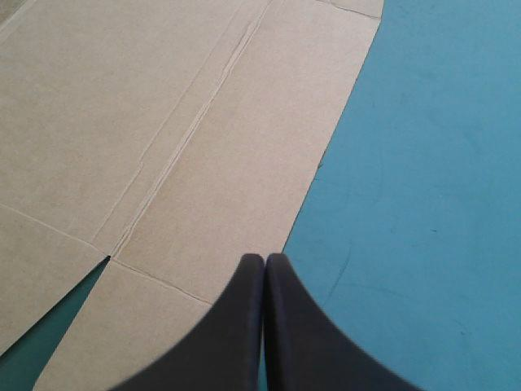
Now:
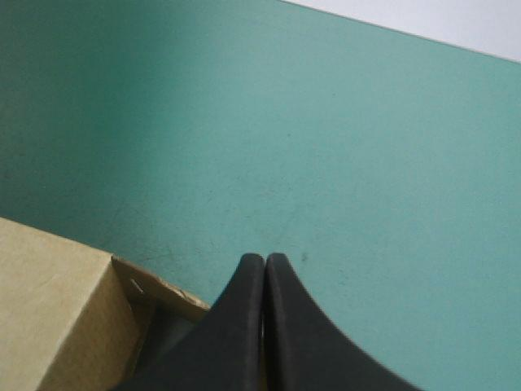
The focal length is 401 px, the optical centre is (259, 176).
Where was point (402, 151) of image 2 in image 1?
out of view
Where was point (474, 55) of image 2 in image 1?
out of view
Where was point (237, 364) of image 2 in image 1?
on the gripper
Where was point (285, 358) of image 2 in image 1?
on the gripper
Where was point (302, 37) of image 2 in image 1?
out of view
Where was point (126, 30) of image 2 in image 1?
out of view
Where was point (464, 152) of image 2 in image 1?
out of view
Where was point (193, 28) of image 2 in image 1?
out of view
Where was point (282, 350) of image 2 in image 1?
on the gripper
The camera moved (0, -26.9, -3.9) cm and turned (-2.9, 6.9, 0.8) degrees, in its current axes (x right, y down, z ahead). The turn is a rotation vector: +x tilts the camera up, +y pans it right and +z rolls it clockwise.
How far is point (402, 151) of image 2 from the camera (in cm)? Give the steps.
Same point in image 1: out of view, so can't triangulate
Depth by eye ≈ 48.0 cm
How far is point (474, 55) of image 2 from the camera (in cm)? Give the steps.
Same point in image 1: out of view, so can't triangulate
Depth by eye ≈ 56.1 cm
